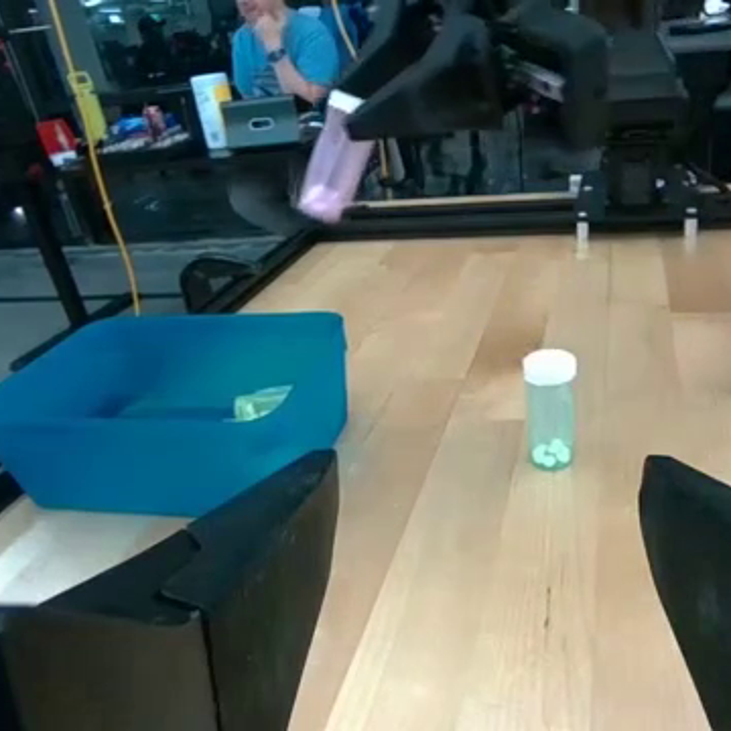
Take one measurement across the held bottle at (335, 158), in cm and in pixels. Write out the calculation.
Real size ≈ 2.8 cm
Edge pixels: (313, 151), (365, 168)
Apparent size = sqrt((365 - 313)^2 + (168 - 151)^2) = 55 px
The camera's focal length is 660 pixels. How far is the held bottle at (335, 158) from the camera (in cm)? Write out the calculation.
Distance from the camera = focal length * real size / apparent size = 660 * 2.8 / 55 = 33.6 cm
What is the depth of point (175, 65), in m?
2.82
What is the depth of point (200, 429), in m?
0.32
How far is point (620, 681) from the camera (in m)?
0.24
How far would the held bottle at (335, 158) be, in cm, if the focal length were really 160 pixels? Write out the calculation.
Distance from the camera = focal length * real size / apparent size = 160 * 2.8 / 55 = 8.1 cm
